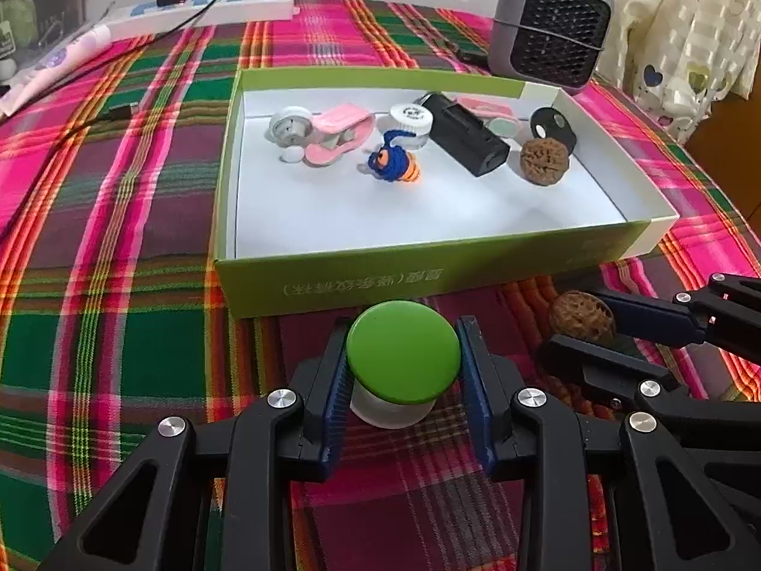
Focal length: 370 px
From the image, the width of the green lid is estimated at 3.2 cm.
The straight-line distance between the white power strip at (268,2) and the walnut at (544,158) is 34.0 cm.
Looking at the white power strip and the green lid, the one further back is the white power strip.
